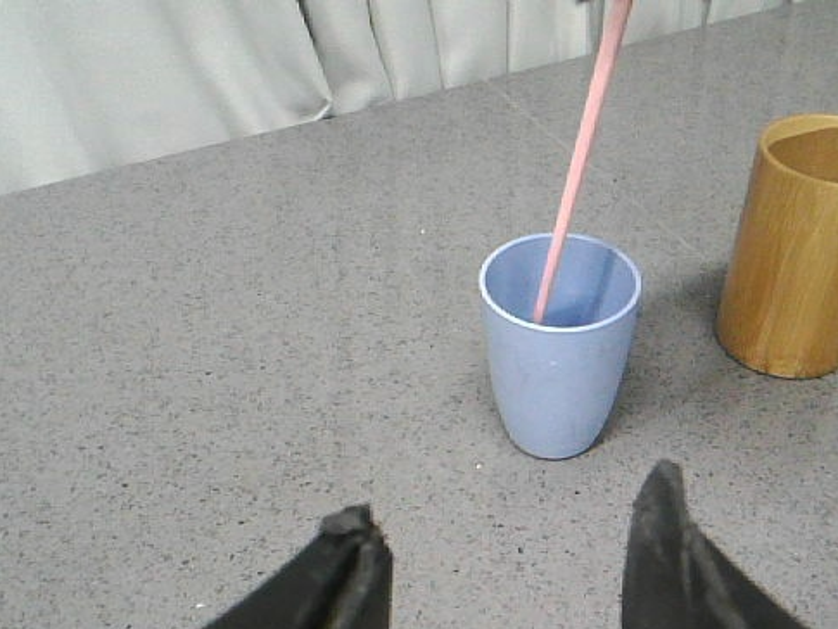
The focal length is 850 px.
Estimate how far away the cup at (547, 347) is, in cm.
41.0
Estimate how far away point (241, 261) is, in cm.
59.8
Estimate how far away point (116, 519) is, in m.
0.43
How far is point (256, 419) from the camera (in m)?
0.49
